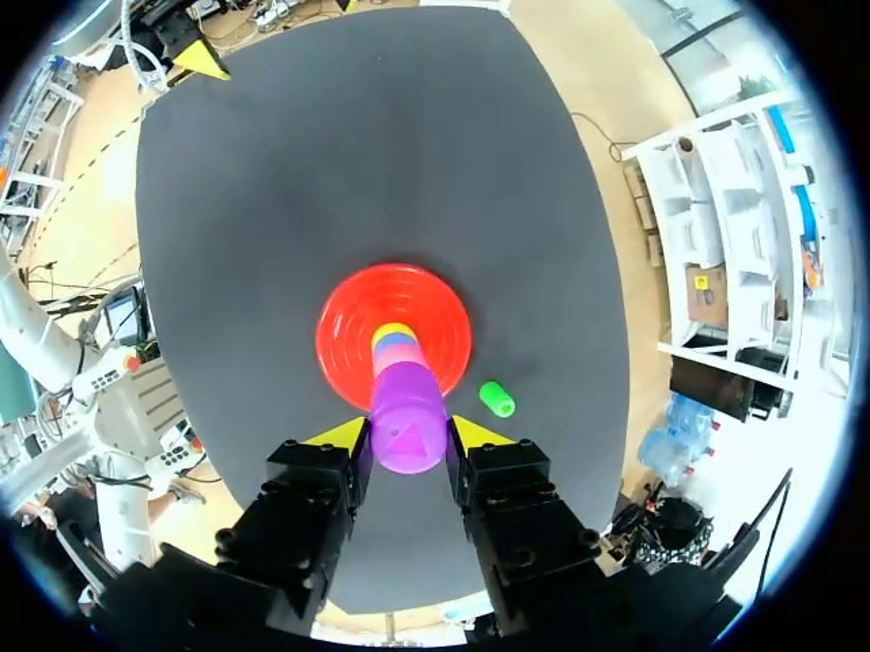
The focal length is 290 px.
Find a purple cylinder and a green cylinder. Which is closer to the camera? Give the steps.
Purple cylinder: pixel (409, 414), depth ≈ 10.0 cm
Green cylinder: pixel (496, 400), depth ≈ 30.5 cm
Depths: 10.0 < 30.5
Closer: purple cylinder
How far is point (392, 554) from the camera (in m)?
0.37
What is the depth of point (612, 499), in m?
0.42
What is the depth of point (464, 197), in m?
0.31
